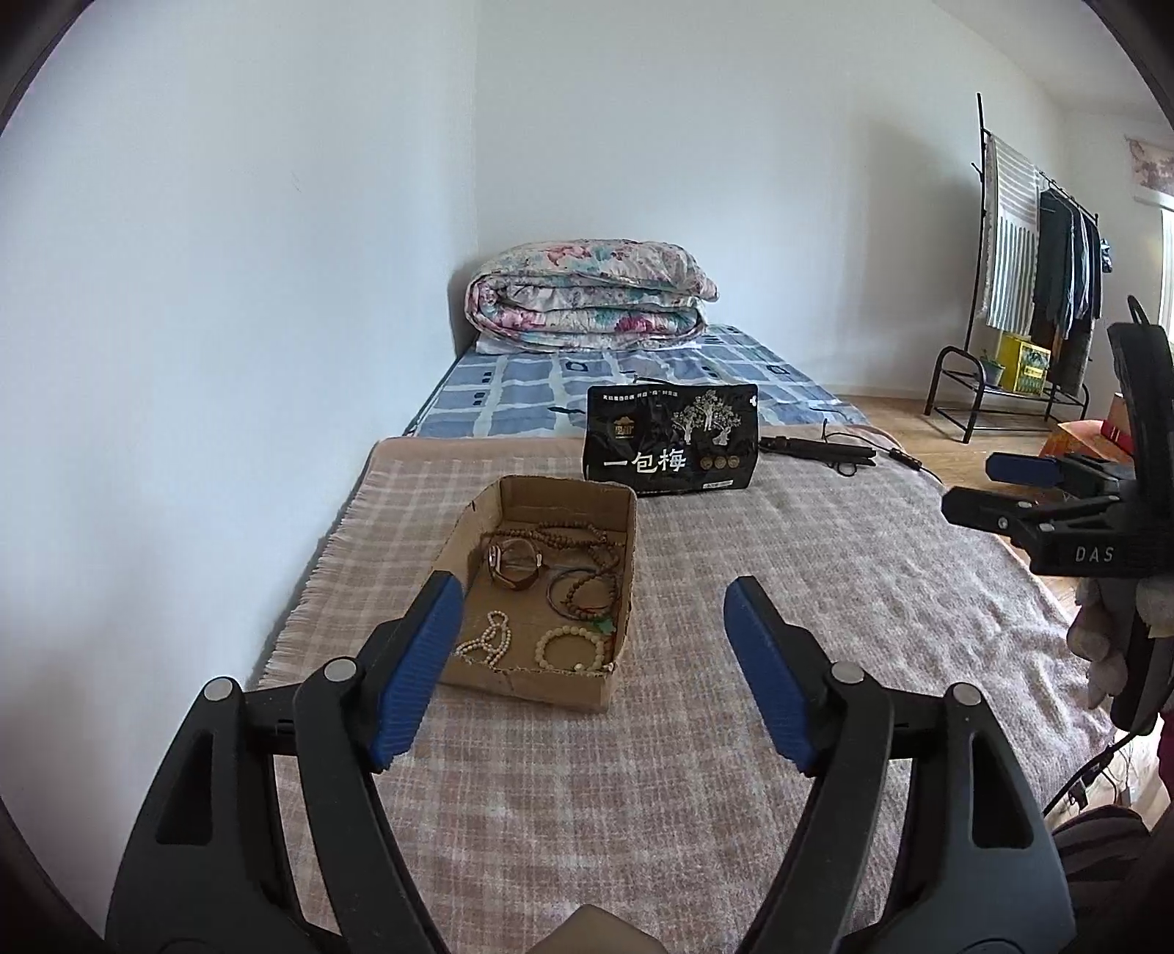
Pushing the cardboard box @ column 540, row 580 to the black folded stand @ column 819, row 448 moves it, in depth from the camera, farther
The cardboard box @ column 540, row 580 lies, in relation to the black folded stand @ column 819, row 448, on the left side of it in the image.
